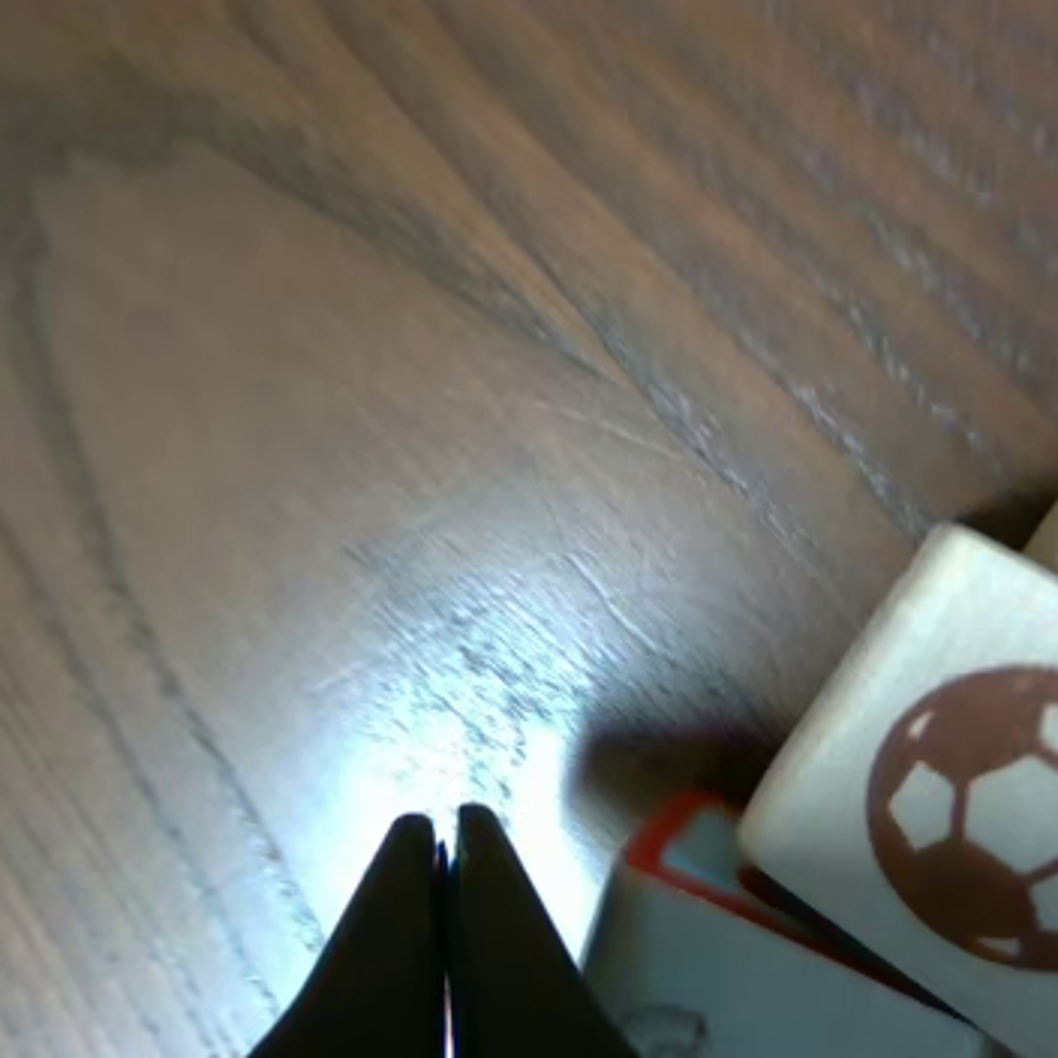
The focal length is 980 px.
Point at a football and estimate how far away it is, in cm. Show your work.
Location: (1041, 798)
Edge pixels: (1042, 668), (1042, 969)
Apparent span = 969 - 668 = 301 px
Real span ~ 2.1 cm
Depth = focal length * real span / apparent span = 980 * 2.1 / 301 = 6.8 cm
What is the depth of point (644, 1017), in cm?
8.0
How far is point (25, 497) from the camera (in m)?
0.15
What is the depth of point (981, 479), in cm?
9.5
